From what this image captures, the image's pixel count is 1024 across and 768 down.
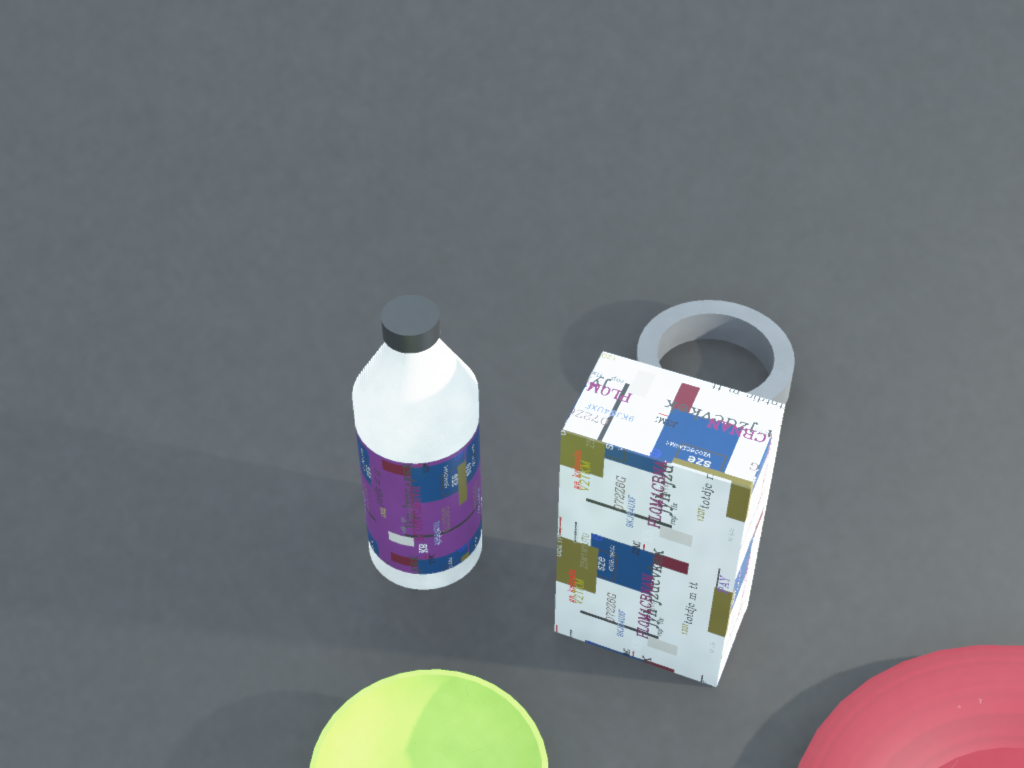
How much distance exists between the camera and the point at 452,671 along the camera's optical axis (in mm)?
835

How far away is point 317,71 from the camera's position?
1.264 meters

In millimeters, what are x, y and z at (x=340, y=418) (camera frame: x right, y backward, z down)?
(-111, -1005, 22)

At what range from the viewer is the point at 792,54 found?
1280mm

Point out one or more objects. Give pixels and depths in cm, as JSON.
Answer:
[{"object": "bottle", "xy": [419, 451], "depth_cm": 82.2}]

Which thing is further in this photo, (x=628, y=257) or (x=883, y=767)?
(x=628, y=257)

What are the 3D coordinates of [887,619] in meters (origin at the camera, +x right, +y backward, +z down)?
(0.217, -0.897, 0.136)

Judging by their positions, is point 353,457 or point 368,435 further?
point 353,457

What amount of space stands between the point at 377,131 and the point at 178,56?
197 millimetres

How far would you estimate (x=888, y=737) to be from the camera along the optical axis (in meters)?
0.831

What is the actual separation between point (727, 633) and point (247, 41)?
70.6 cm

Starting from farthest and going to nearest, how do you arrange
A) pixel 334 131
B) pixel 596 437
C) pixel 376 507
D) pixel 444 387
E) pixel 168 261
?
pixel 334 131
pixel 168 261
pixel 376 507
pixel 444 387
pixel 596 437

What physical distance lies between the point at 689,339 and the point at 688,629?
0.883 ft

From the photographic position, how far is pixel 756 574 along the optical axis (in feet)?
3.016

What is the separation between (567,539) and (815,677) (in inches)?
6.65

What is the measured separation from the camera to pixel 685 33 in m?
1.301

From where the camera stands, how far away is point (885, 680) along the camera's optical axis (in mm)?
847

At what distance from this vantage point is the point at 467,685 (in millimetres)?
834
